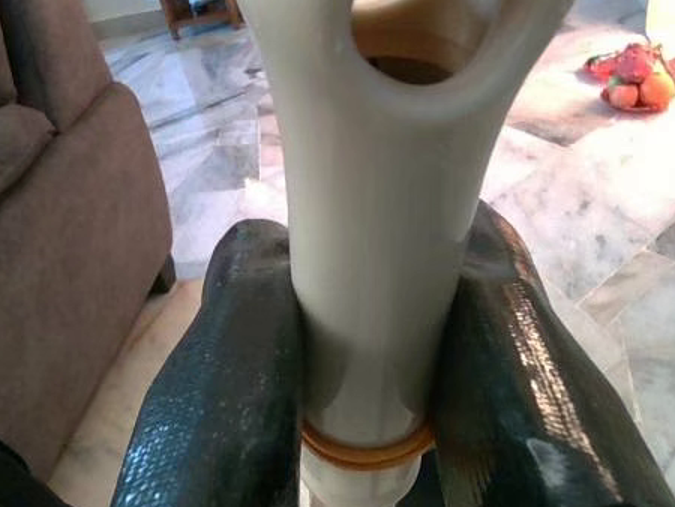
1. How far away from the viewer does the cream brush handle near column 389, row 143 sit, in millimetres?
60 mm
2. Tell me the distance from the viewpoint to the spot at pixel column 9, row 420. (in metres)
0.802 m
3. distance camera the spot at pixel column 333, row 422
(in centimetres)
8.8 cm
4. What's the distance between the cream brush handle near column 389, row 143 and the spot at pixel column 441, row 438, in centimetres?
3.8 cm
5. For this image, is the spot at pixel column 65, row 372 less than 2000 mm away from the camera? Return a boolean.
true
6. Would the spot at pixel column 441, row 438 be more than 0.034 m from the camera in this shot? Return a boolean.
true
